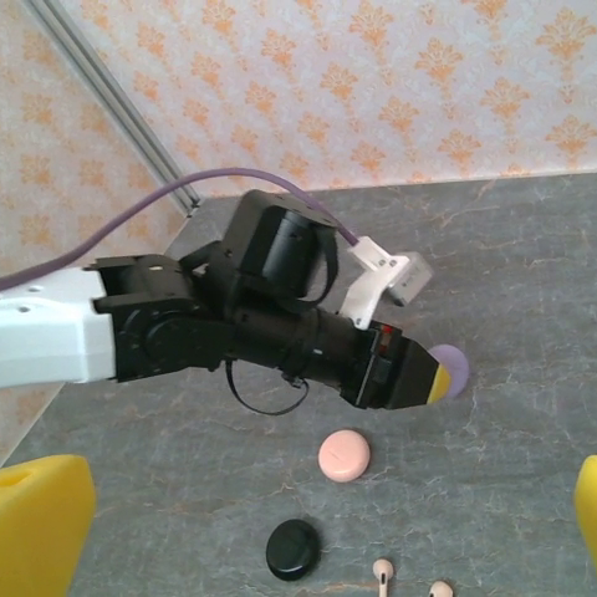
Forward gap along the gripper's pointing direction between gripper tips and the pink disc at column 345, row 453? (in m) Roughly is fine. 0.27 m
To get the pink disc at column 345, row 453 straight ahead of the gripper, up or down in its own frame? down
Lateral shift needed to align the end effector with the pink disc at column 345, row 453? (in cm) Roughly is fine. right by 1 cm
